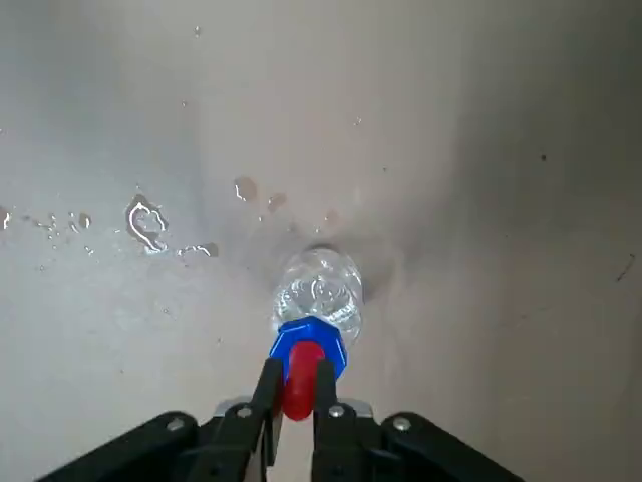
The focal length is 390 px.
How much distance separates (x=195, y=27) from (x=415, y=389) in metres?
0.30

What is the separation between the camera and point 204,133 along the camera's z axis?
26.5 centimetres

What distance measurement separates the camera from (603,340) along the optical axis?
277mm

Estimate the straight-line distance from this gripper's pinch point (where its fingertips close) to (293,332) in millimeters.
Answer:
26

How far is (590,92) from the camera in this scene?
0.24m

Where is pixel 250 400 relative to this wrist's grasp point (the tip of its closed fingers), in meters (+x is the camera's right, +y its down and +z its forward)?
(-0.013, -0.007, -0.038)

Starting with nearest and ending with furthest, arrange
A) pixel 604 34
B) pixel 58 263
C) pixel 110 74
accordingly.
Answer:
pixel 604 34 < pixel 110 74 < pixel 58 263

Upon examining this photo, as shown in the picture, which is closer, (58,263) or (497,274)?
(497,274)

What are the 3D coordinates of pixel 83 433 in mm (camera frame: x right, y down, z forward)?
(-207, 165, 334)

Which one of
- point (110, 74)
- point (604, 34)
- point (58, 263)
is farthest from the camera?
point (58, 263)

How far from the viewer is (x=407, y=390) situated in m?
0.30

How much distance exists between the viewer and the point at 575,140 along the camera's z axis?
9.72 inches

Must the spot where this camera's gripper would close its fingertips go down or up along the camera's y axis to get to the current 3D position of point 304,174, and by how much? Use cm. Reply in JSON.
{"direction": "up", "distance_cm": 10.1}

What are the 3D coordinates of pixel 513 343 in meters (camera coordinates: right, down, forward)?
(0.140, 0.074, 0.283)

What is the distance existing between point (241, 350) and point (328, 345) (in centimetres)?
14.8

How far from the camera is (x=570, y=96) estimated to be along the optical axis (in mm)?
241

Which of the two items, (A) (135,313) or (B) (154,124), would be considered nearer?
(B) (154,124)

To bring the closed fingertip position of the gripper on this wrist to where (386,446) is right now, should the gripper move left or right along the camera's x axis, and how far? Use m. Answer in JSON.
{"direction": "right", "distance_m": 0.025}

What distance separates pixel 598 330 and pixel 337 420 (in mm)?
259

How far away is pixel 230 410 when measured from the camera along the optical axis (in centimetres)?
10.8

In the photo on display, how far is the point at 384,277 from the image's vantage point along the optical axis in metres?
0.28

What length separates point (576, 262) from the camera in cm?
26.6

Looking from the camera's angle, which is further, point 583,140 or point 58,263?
point 58,263

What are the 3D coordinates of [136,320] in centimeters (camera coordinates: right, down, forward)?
(-14.6, 6.1, 30.4)

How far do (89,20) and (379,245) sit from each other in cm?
24.4

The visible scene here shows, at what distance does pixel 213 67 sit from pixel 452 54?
154mm

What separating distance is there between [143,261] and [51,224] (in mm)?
75
